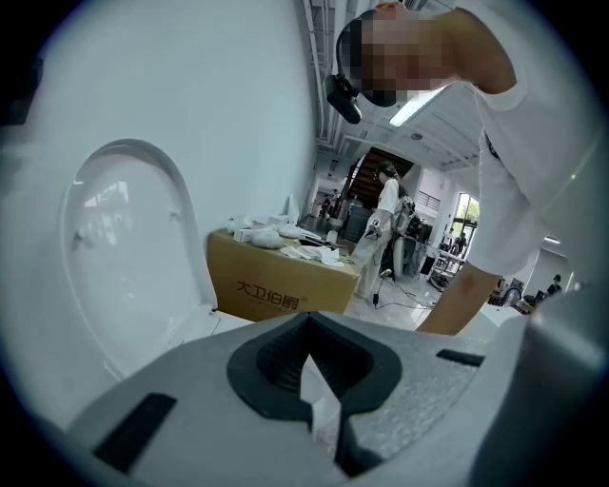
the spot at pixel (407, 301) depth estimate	205 centimeters
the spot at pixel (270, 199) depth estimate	150 centimeters
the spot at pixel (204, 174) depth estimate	55 centimeters
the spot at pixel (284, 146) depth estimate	138 centimeters
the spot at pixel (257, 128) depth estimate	81 centimeters
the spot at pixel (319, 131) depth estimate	272 centimeters
